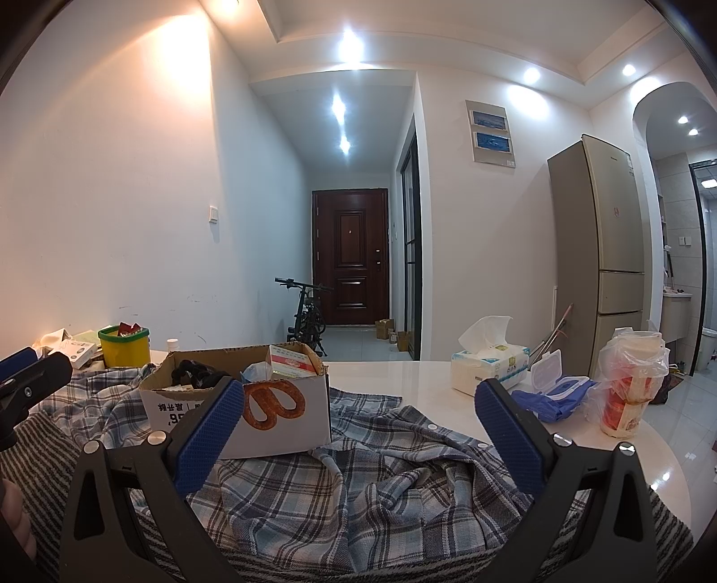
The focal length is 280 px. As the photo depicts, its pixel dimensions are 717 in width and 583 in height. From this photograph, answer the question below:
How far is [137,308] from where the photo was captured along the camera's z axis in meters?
0.804

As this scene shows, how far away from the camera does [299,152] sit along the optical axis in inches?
124.46

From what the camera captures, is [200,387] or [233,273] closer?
[200,387]

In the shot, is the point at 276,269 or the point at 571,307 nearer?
the point at 571,307

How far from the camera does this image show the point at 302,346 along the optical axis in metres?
0.390

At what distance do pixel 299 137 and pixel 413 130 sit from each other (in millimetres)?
1373

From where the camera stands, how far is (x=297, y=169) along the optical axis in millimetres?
3178

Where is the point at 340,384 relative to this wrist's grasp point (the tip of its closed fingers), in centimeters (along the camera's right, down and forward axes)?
(-3.1, 11.9, 36.1)

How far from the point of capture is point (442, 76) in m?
1.432

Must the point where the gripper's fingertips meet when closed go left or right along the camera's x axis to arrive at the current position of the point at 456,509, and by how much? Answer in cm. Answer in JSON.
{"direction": "right", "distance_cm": 7.8}

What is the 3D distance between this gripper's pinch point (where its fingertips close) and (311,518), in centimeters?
16.6

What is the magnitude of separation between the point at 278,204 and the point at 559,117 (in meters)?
2.720

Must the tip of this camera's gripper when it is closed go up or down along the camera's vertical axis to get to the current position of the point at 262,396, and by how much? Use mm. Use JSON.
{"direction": "down", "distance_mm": 60}

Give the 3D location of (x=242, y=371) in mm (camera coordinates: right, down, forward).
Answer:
(-164, 102, 361)

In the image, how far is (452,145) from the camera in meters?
1.501

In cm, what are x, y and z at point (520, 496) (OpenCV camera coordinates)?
(13.9, 16.8, 15.8)

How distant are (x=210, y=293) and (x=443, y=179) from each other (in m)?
1.529

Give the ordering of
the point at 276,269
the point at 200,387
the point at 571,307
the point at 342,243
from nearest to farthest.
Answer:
the point at 200,387, the point at 571,307, the point at 276,269, the point at 342,243

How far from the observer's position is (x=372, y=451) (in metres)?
0.258

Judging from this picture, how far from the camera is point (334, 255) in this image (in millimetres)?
4265

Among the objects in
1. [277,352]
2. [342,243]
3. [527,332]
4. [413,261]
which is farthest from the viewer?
[342,243]

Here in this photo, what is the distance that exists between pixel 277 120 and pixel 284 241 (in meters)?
1.286

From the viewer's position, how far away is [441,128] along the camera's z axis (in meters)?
1.491

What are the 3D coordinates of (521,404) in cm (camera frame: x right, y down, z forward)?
(24.1, 15.4, 33.1)

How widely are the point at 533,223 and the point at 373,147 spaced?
7.471 ft

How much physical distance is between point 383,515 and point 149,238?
3.874 ft
